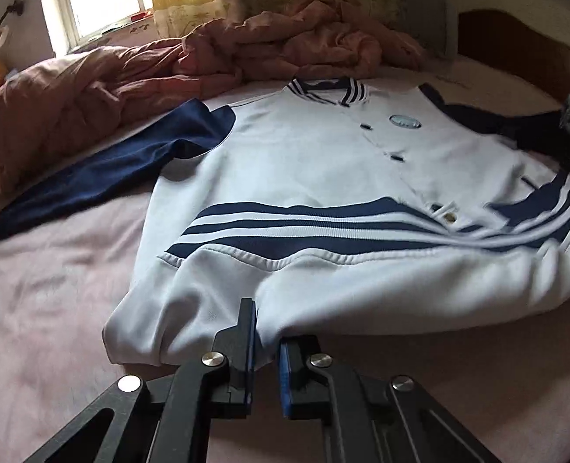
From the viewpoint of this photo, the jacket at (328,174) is 0.305 m away.
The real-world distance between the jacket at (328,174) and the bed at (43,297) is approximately 0.350 m.
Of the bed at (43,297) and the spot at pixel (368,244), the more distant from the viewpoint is the bed at (43,297).
